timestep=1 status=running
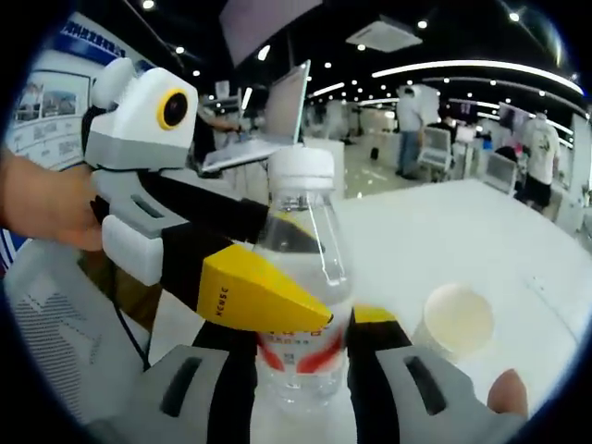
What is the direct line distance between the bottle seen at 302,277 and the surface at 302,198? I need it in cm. 3 cm
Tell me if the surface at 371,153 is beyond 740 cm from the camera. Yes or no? No
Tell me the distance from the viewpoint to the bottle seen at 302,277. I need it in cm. 8 cm
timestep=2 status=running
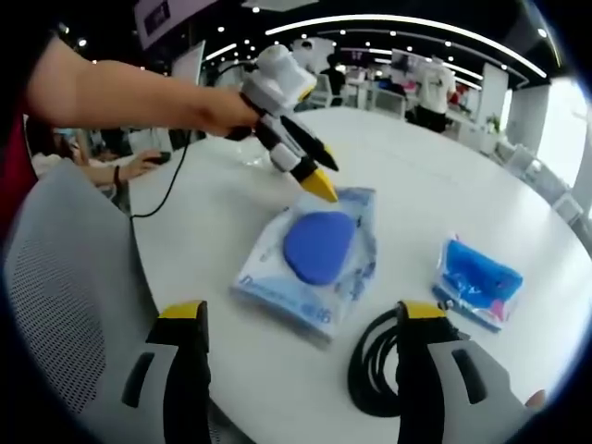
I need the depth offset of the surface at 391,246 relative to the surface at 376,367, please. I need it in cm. 11 cm
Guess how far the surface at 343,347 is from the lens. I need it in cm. 14 cm
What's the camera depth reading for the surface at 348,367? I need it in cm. 13 cm
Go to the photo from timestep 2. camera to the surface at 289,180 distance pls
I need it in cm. 35 cm
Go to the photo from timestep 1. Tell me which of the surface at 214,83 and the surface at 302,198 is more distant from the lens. The surface at 214,83
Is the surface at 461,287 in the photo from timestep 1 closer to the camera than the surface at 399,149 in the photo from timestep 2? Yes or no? Yes
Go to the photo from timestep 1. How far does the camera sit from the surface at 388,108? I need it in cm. 438 cm
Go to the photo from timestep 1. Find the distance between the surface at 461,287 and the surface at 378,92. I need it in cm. 585 cm
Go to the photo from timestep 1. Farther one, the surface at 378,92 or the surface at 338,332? The surface at 378,92
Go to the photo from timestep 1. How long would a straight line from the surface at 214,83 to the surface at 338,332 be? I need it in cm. 499 cm
